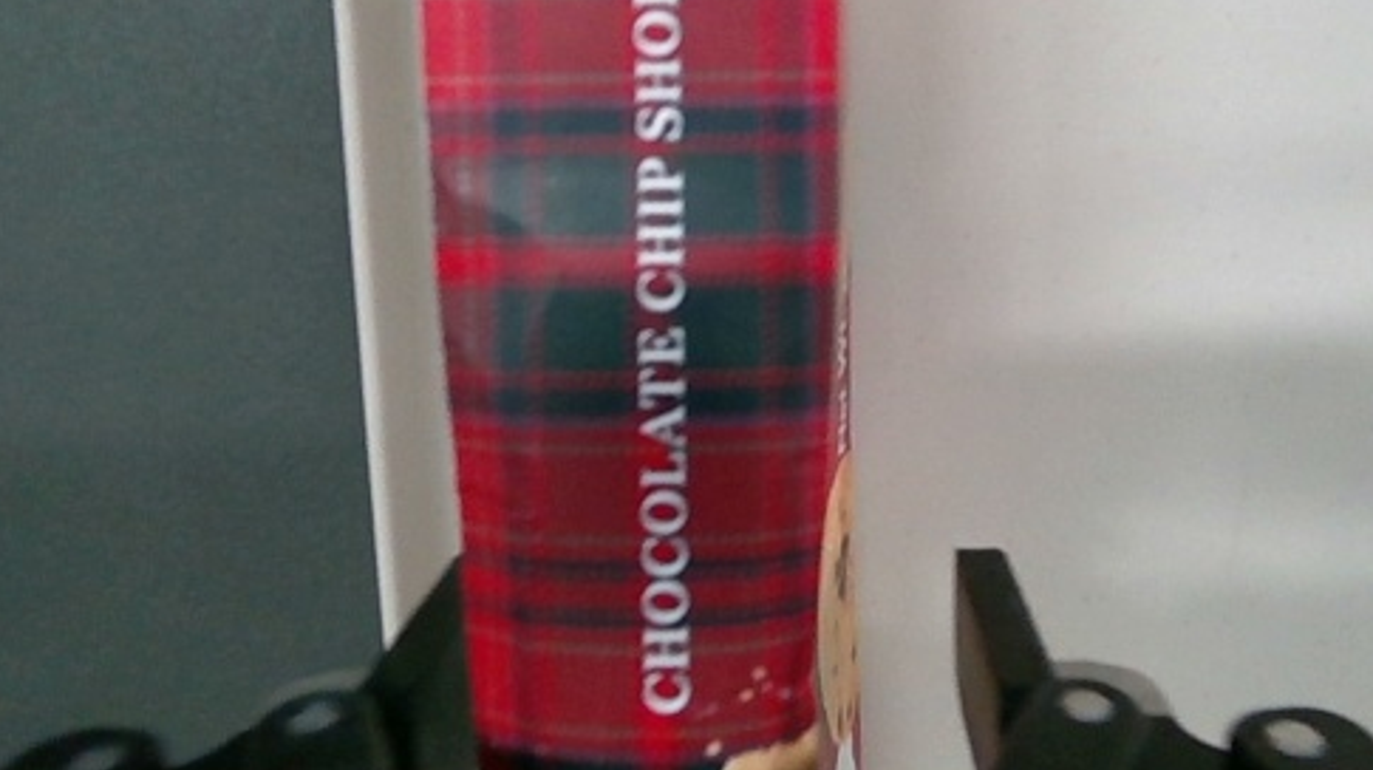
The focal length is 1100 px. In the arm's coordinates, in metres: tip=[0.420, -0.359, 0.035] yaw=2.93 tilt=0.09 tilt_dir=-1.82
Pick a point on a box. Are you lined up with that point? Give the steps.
Box: pixel (641, 242)
Going straight down, the gripper lands at: (720, 578)
Gap right in the picture ~ -0.002 m
Gap up in the picture ~ 0.057 m
Picture right, in the arm's axes = (cos(yaw), sin(yaw)) = (cos(2.93), sin(2.93)) = (-0.978, 0.210)
Picture up, in the arm's axes = (-sin(yaw), cos(yaw)) = (-0.210, -0.978)
Move = gap right * picture right + gap up * picture up = -0.002 * (-0.978, 0.210) + 0.057 * (-0.210, -0.978) = (-0.010, -0.056) m
New position = tip + move = (0.420, -0.359) + (-0.010, -0.056) = (0.410, -0.415) m
Distance to move = sqrt((-0.010)**2 + (-0.056)**2) = 0.057 m
Lined up (within 0.02 m)? 0.057 >= 0.02, so no
